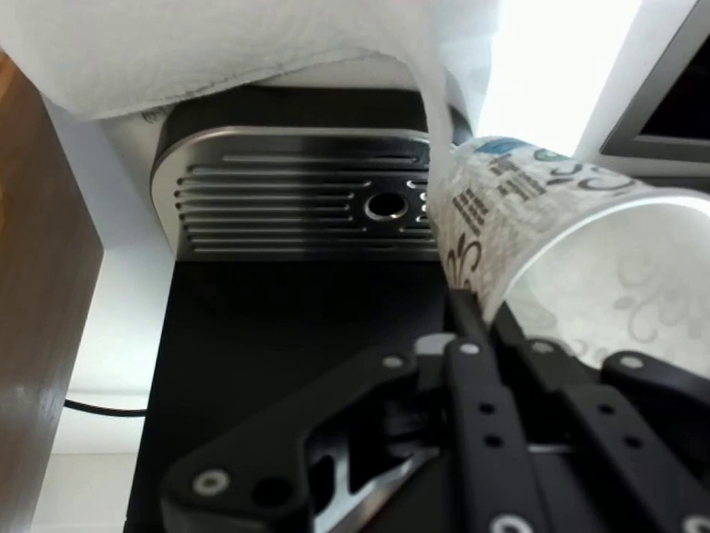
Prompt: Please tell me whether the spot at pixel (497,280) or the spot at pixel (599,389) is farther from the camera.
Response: Depth comparison of the spot at pixel (497,280) and the spot at pixel (599,389): the farther is the spot at pixel (497,280).

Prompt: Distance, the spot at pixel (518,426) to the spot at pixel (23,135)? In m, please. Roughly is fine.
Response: As the crow flies, the spot at pixel (518,426) to the spot at pixel (23,135) is 0.30 meters.

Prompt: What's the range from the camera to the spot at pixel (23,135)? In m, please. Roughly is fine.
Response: The depth of the spot at pixel (23,135) is 0.29 meters.

